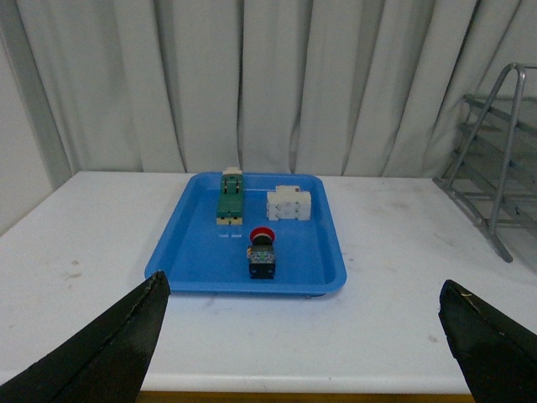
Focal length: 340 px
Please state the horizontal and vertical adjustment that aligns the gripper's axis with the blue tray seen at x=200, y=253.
left 0.113 m, then down 0.252 m
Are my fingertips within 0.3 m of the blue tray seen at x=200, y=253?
no
